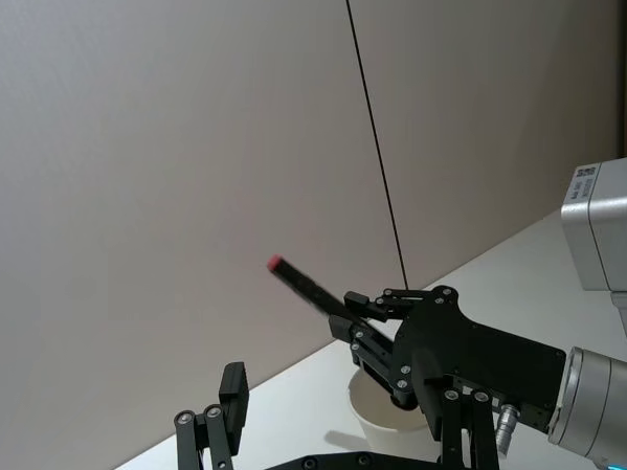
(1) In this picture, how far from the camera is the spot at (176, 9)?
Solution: 0.402 metres
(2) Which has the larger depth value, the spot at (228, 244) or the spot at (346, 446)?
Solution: the spot at (228, 244)
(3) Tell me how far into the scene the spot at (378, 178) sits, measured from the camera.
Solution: 0.555 metres
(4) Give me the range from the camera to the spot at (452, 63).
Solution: 0.581 metres
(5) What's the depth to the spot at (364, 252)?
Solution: 0.564 metres
